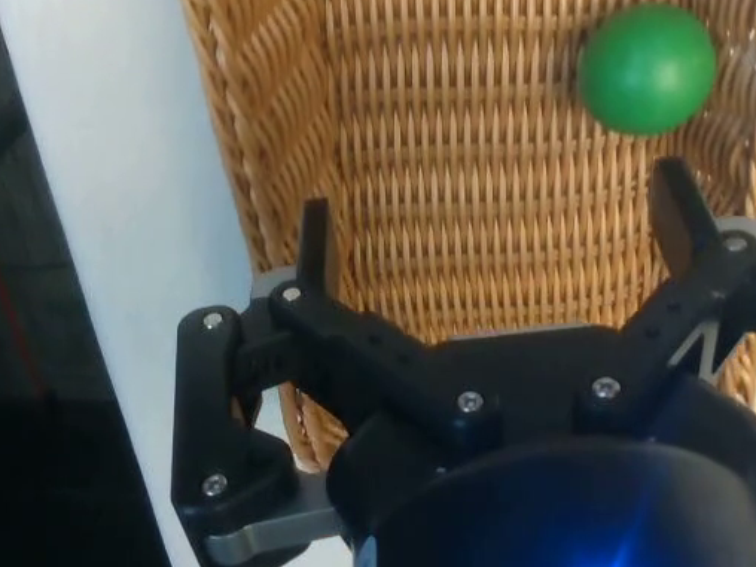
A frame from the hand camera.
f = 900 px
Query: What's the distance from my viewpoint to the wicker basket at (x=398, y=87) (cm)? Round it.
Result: 34 centimeters
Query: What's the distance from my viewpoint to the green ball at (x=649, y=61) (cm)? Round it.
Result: 29 centimeters
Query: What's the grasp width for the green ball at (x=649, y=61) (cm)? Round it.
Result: 4 centimeters
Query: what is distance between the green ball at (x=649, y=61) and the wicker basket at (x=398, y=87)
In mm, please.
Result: 92 millimeters
